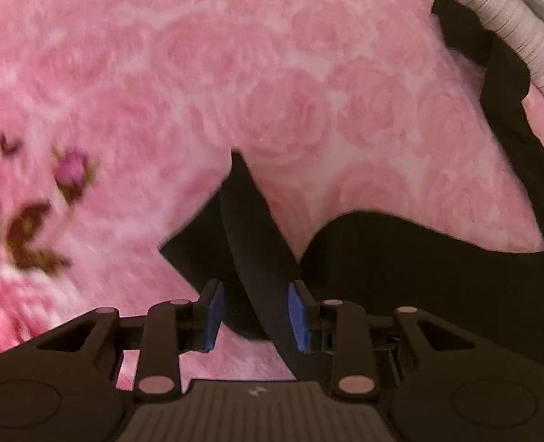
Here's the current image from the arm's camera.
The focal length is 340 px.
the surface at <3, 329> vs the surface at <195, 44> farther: The surface at <195, 44>.
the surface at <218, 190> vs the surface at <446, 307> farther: The surface at <446, 307>.
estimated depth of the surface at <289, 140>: 31.8 centimeters.
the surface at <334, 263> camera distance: 28.7 centimeters.
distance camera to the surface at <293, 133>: 32.1 centimeters.
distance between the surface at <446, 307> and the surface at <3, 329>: 41.1 centimeters.
